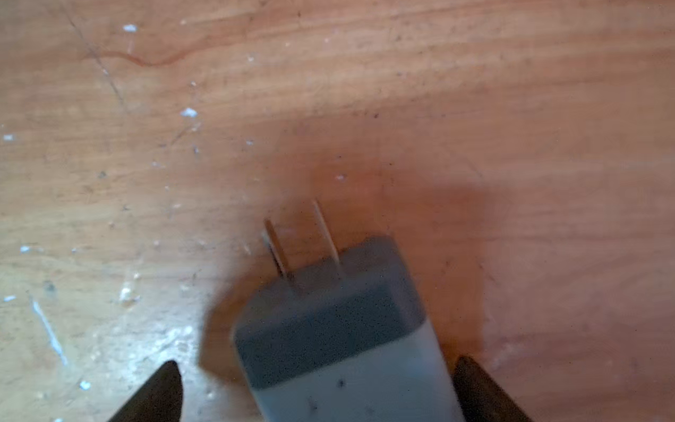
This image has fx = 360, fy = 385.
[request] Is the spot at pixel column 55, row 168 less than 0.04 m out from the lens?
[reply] no
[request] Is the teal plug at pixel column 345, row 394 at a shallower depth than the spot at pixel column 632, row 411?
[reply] yes
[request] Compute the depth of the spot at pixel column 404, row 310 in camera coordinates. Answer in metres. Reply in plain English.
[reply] As far as I can tell, the spot at pixel column 404, row 310 is 0.074 m from the camera.
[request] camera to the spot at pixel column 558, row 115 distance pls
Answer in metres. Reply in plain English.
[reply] The distance between the camera and the spot at pixel column 558, row 115 comes out to 0.095 m.
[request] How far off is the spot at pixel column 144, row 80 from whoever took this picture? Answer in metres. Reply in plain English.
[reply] The camera sees the spot at pixel column 144, row 80 at a depth of 0.096 m.
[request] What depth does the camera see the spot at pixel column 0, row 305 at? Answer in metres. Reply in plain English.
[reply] The z-distance from the camera to the spot at pixel column 0, row 305 is 0.108 m.
